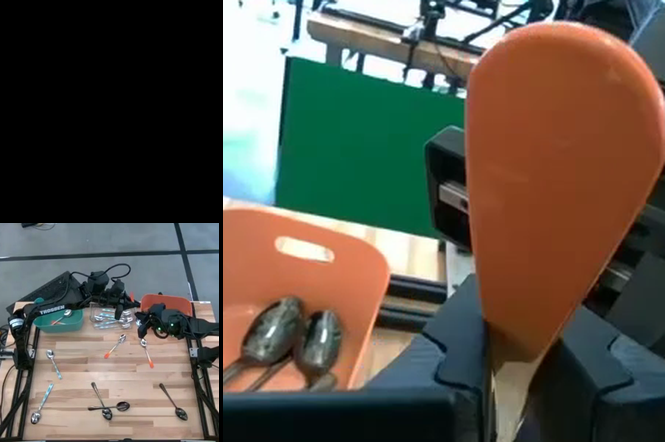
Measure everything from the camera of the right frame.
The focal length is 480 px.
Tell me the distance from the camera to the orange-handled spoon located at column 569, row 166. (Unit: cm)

6 centimetres

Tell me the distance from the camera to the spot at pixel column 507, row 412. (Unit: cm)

9 centimetres

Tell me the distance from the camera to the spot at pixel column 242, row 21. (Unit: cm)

394 centimetres

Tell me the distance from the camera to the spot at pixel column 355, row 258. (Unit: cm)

48 centimetres

